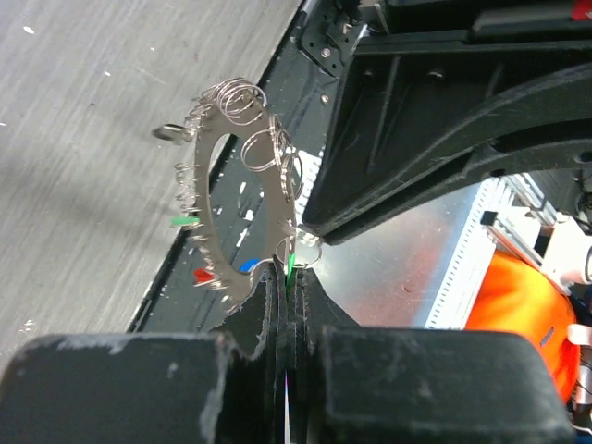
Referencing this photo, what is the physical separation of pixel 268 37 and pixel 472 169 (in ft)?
1.121

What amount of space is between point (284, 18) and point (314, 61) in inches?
2.31

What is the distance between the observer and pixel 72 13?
31.0 centimetres

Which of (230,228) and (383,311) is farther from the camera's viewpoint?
(383,311)

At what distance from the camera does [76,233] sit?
1.097 feet

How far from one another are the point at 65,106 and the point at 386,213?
1.003 feet

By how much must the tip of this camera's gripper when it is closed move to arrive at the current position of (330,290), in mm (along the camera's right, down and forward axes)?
(51, 76, 364)

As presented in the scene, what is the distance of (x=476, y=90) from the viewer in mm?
128

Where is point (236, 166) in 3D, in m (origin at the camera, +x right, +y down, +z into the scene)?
(-0.068, -0.064, 0.411)

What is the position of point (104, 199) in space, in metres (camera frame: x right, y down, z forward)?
(-0.183, -0.023, 0.343)

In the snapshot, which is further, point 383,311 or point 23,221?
point 383,311

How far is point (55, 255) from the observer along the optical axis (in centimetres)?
32.8

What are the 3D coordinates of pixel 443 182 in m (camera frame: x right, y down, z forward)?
(0.061, -0.017, 0.150)

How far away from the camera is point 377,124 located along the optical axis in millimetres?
150

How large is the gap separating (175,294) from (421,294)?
1.397 ft

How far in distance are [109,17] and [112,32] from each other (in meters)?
0.013

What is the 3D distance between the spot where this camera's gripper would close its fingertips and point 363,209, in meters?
0.040

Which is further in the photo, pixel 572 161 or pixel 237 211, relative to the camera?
pixel 237 211

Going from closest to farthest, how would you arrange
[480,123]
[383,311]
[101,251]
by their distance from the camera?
[480,123] < [101,251] < [383,311]

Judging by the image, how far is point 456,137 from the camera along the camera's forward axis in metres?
0.130

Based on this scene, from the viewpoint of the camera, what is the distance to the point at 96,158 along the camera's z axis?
1.099 feet

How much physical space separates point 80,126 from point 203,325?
0.239 metres

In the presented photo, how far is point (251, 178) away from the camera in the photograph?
1.389ft

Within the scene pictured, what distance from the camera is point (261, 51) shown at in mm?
409

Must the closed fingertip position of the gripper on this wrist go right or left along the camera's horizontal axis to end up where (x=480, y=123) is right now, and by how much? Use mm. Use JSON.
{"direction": "right", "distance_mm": 67}

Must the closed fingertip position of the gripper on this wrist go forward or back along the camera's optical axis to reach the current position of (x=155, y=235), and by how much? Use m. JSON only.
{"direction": "forward", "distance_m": 0.225}

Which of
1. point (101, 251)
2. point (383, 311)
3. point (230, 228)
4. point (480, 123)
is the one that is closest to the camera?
point (480, 123)
